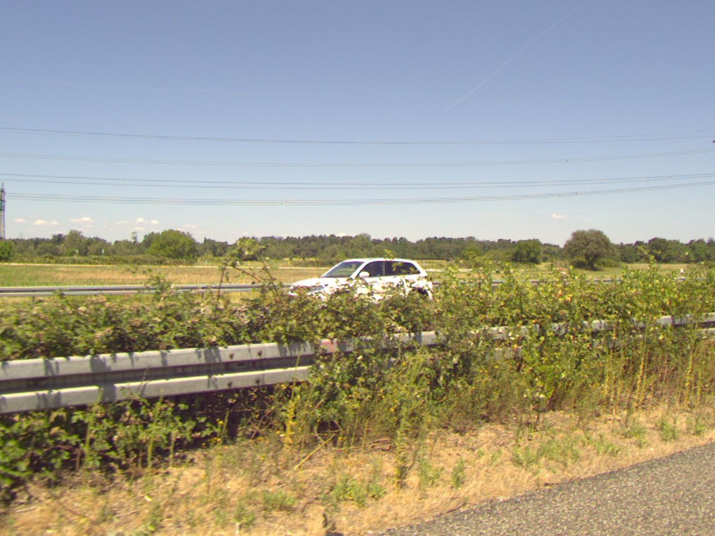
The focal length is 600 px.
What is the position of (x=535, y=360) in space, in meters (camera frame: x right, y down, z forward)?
(1.58, 0.78, 5.53)

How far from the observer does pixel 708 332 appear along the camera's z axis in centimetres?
757

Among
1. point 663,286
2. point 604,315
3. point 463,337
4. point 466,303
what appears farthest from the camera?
point 663,286

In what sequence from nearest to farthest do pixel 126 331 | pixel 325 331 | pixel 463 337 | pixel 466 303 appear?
pixel 126 331 < pixel 325 331 < pixel 463 337 < pixel 466 303

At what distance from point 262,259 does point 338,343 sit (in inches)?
34.4

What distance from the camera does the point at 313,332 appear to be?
4.59 metres

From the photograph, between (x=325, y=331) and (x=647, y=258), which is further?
(x=647, y=258)

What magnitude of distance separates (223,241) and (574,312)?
3886 mm

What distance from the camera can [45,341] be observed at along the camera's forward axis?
12.4 ft

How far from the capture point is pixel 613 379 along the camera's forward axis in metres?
5.95

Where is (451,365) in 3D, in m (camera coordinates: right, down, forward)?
(0.80, 0.81, 5.29)

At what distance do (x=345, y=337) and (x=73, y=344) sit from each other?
6.54 ft

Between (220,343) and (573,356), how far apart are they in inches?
142

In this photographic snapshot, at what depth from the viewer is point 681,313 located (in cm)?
746

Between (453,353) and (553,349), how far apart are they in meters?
1.08

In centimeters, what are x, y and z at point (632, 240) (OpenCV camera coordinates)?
(339, -34, 775)

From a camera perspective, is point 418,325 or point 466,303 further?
point 466,303

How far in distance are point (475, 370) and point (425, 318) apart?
0.61 meters

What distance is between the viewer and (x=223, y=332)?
14.2ft

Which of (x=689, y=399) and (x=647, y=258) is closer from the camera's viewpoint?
(x=689, y=399)

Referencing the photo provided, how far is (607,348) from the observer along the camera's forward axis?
642 cm

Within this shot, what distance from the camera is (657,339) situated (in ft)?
22.3

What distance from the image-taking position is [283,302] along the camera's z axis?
16.5ft
